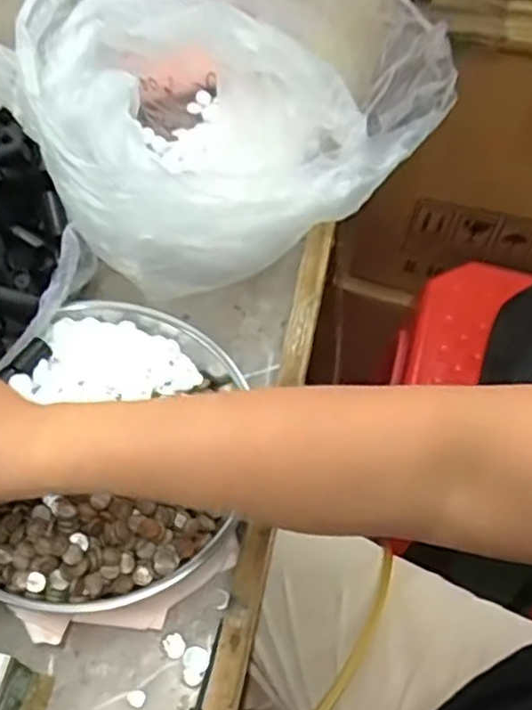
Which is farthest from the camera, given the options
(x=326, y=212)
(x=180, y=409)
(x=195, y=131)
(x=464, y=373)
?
(x=464, y=373)

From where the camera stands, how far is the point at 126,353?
504mm

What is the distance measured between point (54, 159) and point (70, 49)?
71mm

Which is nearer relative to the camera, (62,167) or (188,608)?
(188,608)

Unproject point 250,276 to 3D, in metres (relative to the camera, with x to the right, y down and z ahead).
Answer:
(-0.015, -0.053, 0.577)

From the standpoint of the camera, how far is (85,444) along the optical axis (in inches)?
13.62

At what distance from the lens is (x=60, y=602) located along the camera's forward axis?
393 mm

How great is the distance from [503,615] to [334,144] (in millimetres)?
386

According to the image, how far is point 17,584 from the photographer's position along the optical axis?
396 millimetres

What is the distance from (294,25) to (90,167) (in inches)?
7.95

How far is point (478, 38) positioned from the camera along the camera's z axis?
759 mm

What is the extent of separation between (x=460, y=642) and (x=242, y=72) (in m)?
0.48

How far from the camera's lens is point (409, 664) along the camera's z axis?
1.619 feet

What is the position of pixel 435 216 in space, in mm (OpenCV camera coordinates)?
(195, -146, 924)

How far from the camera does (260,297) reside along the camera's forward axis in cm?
58.4

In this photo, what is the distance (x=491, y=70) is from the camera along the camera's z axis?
2.565ft

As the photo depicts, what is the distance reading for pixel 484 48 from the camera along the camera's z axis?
0.76 metres

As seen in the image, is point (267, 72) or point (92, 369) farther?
point (267, 72)

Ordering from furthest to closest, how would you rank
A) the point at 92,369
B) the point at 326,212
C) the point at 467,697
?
the point at 326,212 → the point at 92,369 → the point at 467,697

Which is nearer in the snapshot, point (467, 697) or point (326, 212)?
point (467, 697)

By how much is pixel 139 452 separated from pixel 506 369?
1.722ft

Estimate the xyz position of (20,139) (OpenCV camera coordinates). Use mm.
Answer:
(-180, -147, 550)
